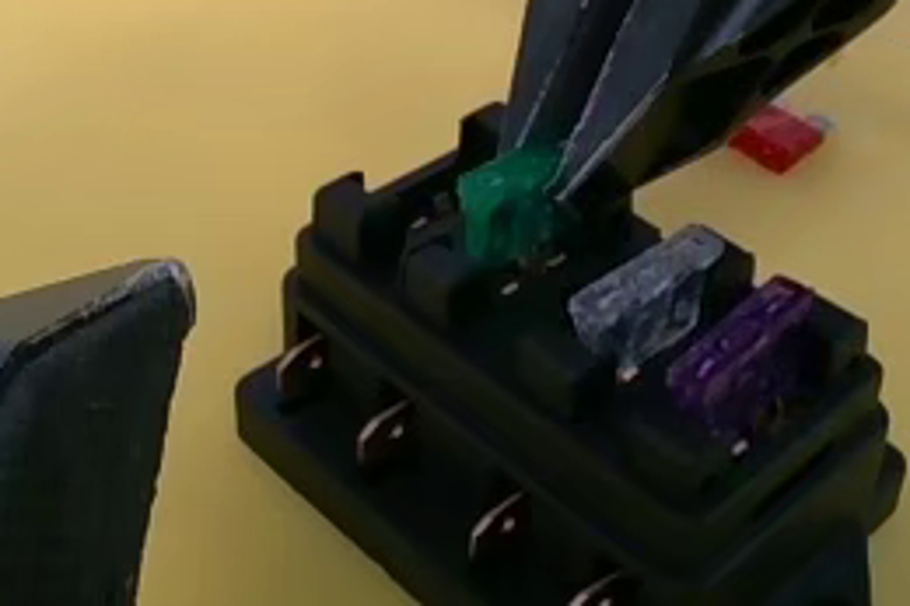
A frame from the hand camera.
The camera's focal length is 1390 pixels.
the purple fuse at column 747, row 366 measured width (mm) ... 11
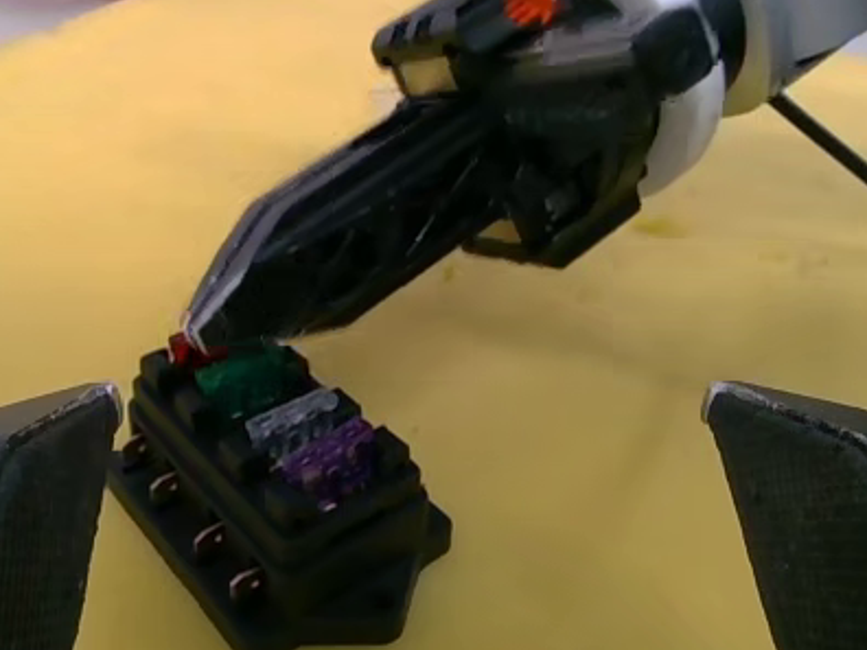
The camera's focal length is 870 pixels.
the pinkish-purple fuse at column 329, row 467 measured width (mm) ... 16
